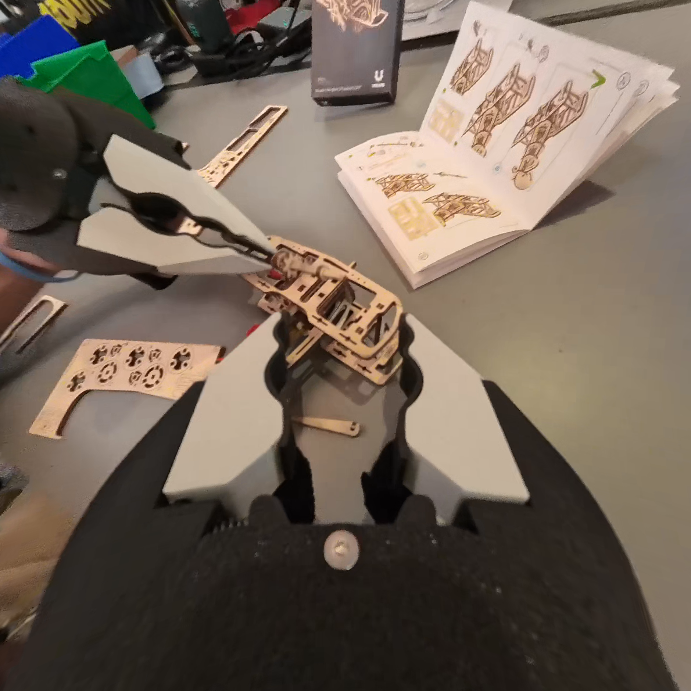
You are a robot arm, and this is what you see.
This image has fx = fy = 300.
the spot at (201, 260) camera distance (cm) = 17
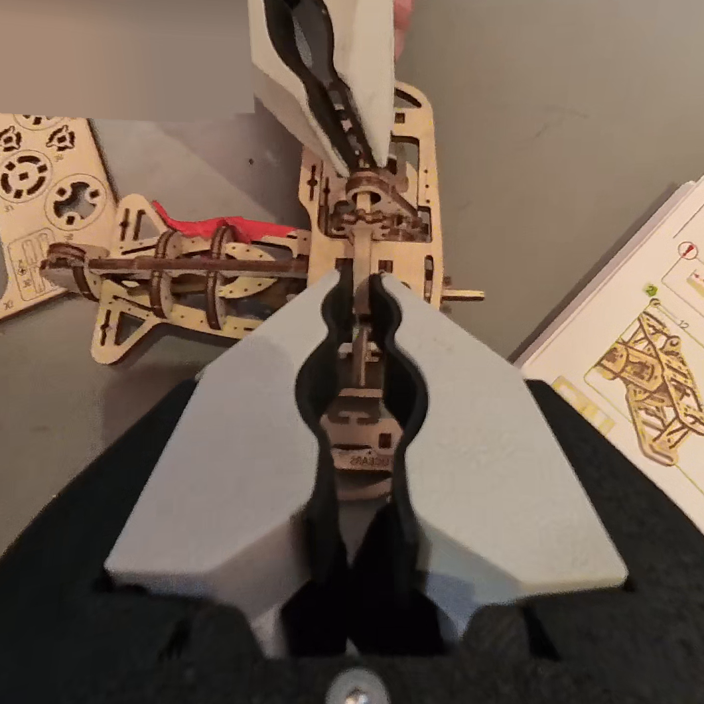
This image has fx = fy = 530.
the spot at (215, 616) camera distance (cm) = 6
